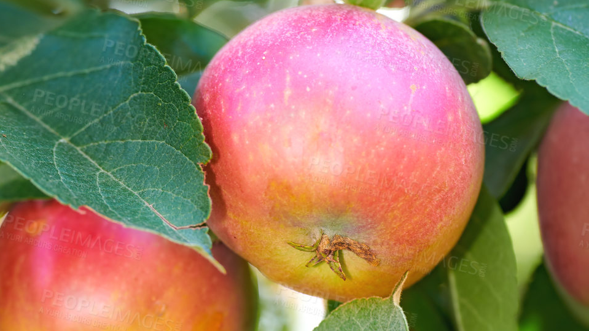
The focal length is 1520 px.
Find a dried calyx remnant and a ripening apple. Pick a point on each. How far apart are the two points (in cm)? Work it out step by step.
Dried calyx remnant: at (333, 250), depth ≈ 35.9 cm
Ripening apple: at (338, 150), depth ≈ 34.4 cm
Difference in the image plane ≈ 2.3 cm
Depth difference = 35.9 - 34.4 = 1.5 cm
Distance = √(difference in the image plane² + depth difference²) = √(2.3² + 1.5²) = 2.7 cm
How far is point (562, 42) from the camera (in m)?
0.382
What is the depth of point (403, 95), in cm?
34.8
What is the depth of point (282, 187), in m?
0.350
